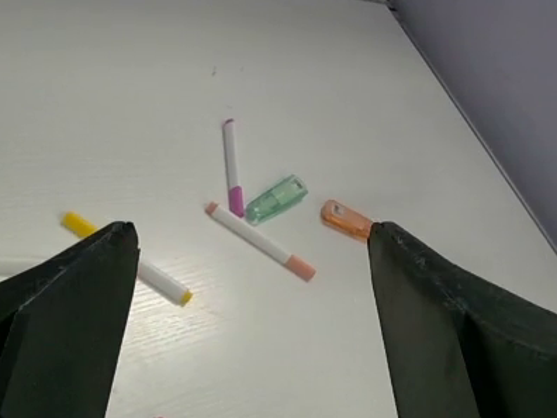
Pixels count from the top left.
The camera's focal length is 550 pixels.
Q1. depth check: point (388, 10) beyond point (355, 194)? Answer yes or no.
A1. Yes

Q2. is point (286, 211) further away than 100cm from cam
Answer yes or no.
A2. No

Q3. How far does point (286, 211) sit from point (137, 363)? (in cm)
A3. Somewhere around 23cm.

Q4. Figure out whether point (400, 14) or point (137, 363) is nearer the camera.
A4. Point (137, 363), by the look of it.

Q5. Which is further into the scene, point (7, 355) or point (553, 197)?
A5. Probably point (553, 197).

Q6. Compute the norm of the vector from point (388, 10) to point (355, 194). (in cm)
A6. About 49cm.

